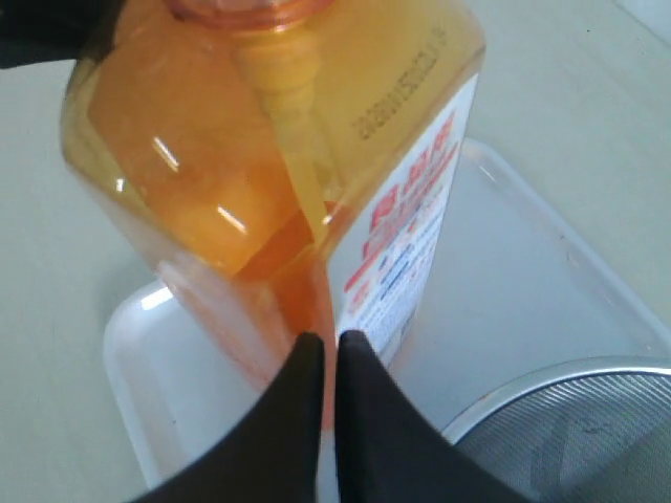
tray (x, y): (523, 272)
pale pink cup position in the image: No pale pink cup visible.
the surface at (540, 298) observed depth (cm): 29
